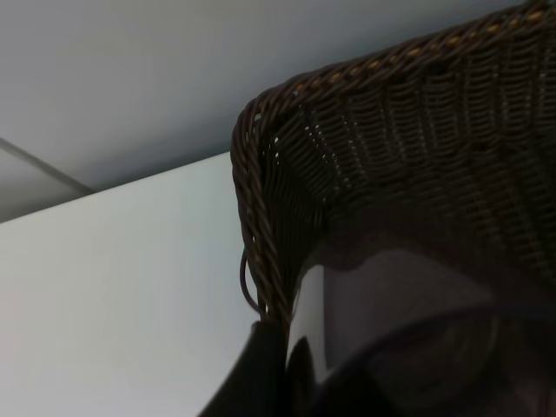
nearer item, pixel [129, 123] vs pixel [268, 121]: Pixel [268, 121]
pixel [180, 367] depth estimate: 0.345 m
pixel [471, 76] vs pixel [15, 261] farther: Pixel [15, 261]
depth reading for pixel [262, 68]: 0.344 m
